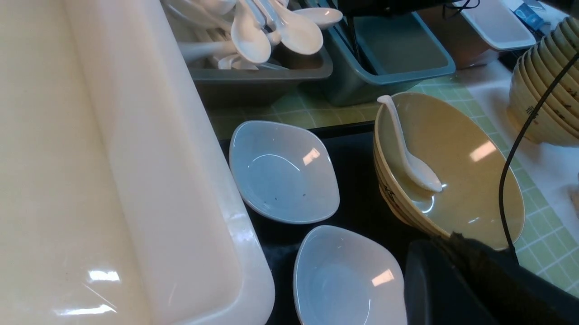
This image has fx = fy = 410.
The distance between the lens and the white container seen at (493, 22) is 88.5 cm.
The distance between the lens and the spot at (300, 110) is 55.2 cm.
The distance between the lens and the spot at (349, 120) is 58.5 cm.
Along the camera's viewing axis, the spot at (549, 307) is 8.1 cm out.
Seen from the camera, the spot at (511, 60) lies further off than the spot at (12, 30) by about 53.4 cm.
